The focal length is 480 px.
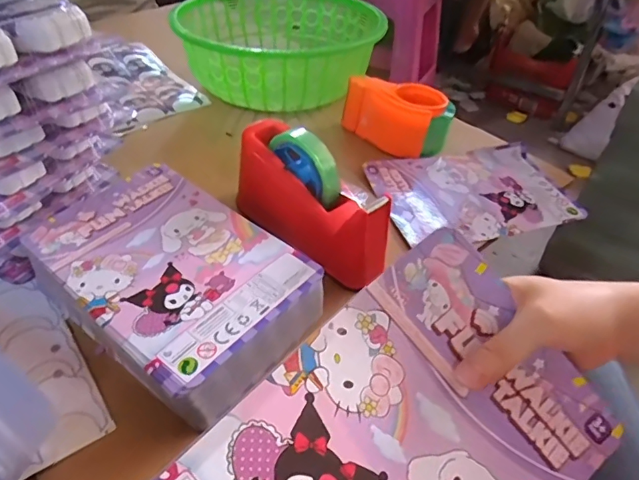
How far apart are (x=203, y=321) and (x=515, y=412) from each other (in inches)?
9.60

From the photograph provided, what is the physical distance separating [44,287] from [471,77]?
1.65 m

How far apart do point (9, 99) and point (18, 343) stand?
0.703ft

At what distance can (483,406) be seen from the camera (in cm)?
28.4

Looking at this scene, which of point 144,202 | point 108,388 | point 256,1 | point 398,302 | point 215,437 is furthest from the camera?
point 256,1

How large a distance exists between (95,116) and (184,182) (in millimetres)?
110

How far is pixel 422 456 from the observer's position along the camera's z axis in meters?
0.26

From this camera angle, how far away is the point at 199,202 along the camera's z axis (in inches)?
20.22

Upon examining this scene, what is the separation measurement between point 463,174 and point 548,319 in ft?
1.40

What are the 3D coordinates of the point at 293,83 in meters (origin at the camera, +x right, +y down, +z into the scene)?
(-0.038, -0.227, 0.706)

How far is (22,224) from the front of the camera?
48.7 centimetres

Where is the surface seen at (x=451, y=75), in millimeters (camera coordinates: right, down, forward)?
(480, -601, 1778)

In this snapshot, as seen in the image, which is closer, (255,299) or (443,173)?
(255,299)

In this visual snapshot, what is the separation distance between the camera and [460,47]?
1.73 metres

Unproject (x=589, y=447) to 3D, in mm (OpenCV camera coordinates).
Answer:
(161, 124, 289)

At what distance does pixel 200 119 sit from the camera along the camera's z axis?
75.1 cm

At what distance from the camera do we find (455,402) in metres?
0.28

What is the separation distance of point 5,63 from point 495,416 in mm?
443

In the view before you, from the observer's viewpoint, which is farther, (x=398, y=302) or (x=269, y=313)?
(x=269, y=313)

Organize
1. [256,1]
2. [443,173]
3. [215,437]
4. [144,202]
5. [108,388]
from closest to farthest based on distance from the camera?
[215,437]
[108,388]
[144,202]
[443,173]
[256,1]

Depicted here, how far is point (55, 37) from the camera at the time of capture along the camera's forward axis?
0.41 meters

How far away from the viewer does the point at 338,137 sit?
0.75m

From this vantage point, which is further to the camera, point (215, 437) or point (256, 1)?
point (256, 1)
